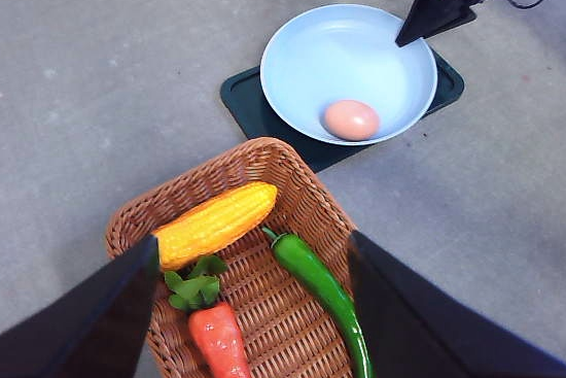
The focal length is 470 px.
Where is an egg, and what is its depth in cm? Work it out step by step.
Position in the image: (351, 119)
Edges: (323, 120), (379, 120)
Size in the image = 379 − 323 = 56 px
Physical size ≈ 6.2 cm
Depth = focal length × physical size ÷ size in the image = 470 × 6.2 ÷ 56 = 52.0 cm
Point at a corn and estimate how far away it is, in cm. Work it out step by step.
Position in the image: (224, 217)
Edges: (206, 202), (227, 245)
Size in the image = √((227 − 206)² + (245 − 202)²) = 48 px
Physical size ≈ 4.5 cm
Depth = focal length × physical size ÷ size in the image = 470 × 4.5 ÷ 48 = 44.1 cm
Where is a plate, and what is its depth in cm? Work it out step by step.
Position in the image: (334, 53)
Edges: (260, 74), (436, 74)
Size in the image = 436 − 260 = 176 px
Physical size ≈ 21.2 cm
Depth = focal length × physical size ÷ size in the image = 470 × 21.2 ÷ 176 = 56.6 cm
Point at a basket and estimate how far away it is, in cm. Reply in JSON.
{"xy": [293, 341], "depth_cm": 41.9}
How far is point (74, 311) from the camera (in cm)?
8.5
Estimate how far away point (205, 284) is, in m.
0.398
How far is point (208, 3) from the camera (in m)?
0.695
